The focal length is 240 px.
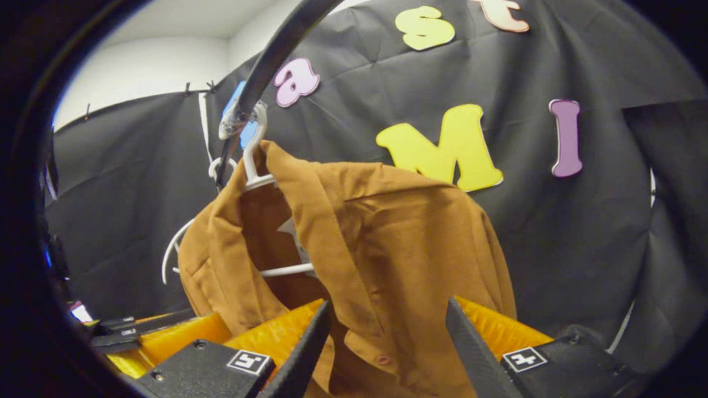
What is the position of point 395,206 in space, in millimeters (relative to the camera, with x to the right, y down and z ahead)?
(30, 6, 173)

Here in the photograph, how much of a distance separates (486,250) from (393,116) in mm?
636

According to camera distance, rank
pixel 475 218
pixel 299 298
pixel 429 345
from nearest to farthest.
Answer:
pixel 475 218 < pixel 429 345 < pixel 299 298

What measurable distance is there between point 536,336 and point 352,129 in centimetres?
77.3

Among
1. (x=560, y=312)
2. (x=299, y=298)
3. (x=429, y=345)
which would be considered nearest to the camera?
(x=429, y=345)

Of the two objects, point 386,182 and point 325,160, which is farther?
point 325,160

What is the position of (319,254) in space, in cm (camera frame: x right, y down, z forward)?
(-2.5, 4.4, 16.2)

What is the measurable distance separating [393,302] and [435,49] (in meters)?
0.825

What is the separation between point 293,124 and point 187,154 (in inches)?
21.82

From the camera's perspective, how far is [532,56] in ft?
1.566

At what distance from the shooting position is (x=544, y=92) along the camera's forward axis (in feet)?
1.624

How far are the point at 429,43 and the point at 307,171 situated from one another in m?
0.779

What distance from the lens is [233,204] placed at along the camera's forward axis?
0.192 meters

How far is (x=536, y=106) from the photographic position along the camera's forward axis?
51.8 centimetres

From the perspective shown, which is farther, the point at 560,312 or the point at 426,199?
the point at 560,312

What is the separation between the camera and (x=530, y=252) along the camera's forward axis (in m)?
0.606

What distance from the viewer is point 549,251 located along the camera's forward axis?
57.7 cm

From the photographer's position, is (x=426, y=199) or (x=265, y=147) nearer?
(x=426, y=199)

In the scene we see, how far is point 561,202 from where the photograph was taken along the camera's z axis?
21.26 inches

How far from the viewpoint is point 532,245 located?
60.0cm

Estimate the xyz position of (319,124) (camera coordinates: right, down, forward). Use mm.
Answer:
(-126, -299, 798)

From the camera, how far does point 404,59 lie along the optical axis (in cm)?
65.2

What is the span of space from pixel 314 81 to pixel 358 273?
851 mm
